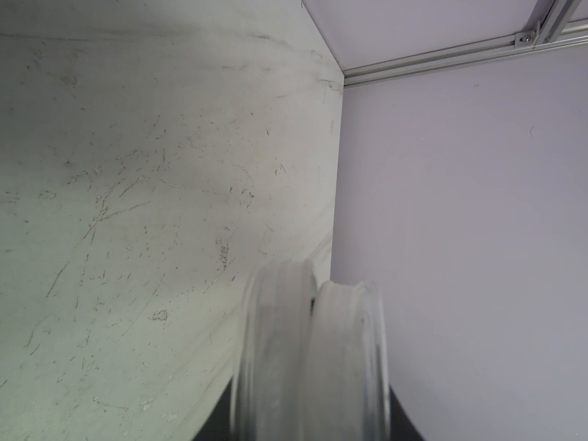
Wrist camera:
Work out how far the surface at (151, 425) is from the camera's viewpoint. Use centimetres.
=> The depth is 23.2 cm.
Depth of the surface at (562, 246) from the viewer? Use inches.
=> 16.9 in.
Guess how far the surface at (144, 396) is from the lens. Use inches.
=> Looks like 8.8 in.
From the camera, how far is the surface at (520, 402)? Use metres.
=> Depth: 0.458 m.
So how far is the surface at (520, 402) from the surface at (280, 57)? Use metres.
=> Just about 0.730 m.
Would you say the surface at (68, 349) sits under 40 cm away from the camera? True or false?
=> True.
